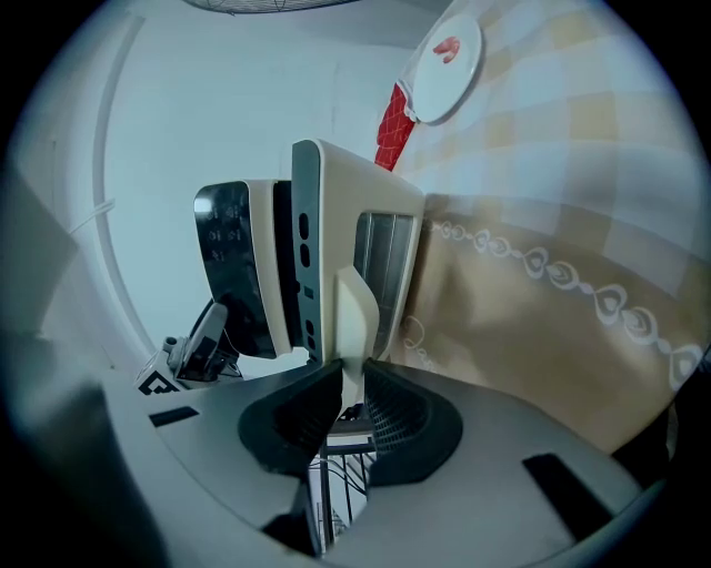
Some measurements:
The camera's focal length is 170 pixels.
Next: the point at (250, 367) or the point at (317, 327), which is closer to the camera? point at (317, 327)
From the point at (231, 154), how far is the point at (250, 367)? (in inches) 38.3
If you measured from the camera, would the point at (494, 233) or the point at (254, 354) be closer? point at (494, 233)
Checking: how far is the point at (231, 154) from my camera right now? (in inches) 14.6
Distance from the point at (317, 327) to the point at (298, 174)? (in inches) 3.5
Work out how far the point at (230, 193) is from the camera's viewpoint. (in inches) 5.3
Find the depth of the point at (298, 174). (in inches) 3.1
